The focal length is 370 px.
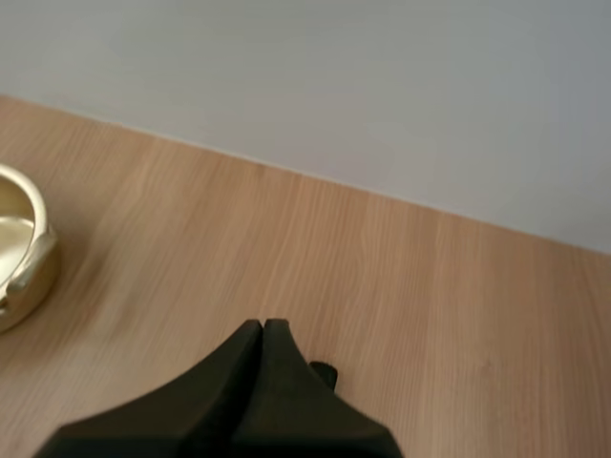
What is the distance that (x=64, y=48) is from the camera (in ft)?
1.191

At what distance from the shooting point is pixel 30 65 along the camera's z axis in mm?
398

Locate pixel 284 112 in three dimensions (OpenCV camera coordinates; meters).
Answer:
(-0.022, -0.119, 0.363)

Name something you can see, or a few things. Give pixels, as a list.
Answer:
- car (325, 373)

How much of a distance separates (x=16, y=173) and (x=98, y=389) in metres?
0.205

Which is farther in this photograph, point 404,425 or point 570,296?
point 570,296

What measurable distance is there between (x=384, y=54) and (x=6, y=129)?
0.439 m

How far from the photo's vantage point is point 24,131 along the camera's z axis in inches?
16.98

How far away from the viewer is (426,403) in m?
0.329

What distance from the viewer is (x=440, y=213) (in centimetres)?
42.8

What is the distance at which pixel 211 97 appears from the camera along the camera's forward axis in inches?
14.61

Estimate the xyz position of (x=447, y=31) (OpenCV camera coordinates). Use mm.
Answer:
(99, -143, 261)

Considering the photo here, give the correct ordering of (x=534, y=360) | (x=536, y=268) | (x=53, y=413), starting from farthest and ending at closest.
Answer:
1. (x=536, y=268)
2. (x=534, y=360)
3. (x=53, y=413)

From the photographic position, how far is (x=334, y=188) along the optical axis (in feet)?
1.415

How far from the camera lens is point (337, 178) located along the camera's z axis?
432 mm

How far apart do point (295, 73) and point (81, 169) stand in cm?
26.9

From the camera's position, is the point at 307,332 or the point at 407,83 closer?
the point at 407,83

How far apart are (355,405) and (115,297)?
0.798 ft
